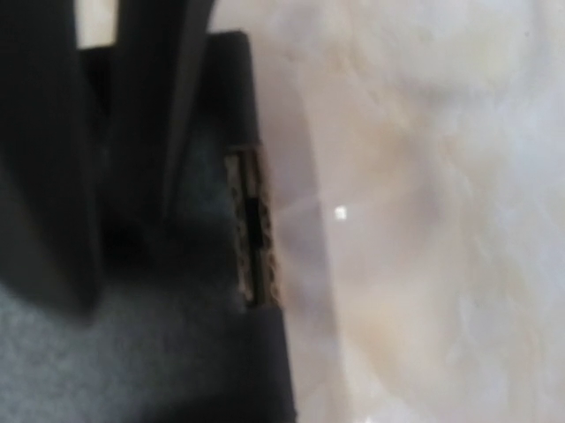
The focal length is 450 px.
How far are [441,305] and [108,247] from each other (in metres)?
0.08

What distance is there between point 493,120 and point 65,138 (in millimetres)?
114

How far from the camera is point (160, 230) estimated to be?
0.260 ft

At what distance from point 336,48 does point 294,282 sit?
0.06 metres

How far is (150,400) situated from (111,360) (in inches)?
0.40

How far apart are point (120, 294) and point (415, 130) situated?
8.3 cm

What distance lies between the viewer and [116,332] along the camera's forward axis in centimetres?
7.6

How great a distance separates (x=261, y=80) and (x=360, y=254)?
0.05 m

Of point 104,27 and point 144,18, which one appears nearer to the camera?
point 144,18

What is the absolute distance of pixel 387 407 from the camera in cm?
11.0

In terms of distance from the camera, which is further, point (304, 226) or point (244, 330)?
point (304, 226)

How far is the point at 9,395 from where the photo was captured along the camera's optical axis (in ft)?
0.24

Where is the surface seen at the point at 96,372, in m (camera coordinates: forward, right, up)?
(0.075, -0.033, -0.029)

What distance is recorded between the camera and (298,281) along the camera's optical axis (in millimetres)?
110

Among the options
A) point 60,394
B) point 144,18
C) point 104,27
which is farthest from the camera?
point 104,27

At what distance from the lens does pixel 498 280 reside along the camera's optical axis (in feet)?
0.38

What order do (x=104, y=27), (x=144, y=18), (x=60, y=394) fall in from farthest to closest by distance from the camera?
(x=104, y=27) > (x=60, y=394) > (x=144, y=18)

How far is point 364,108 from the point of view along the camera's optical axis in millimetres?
114

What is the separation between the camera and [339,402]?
10.9 cm

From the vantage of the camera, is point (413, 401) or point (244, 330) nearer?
point (244, 330)

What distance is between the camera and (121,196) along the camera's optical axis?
74mm

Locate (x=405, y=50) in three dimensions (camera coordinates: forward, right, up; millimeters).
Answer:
(116, 35, 44)

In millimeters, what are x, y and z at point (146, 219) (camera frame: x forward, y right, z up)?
(76, -23, -1)
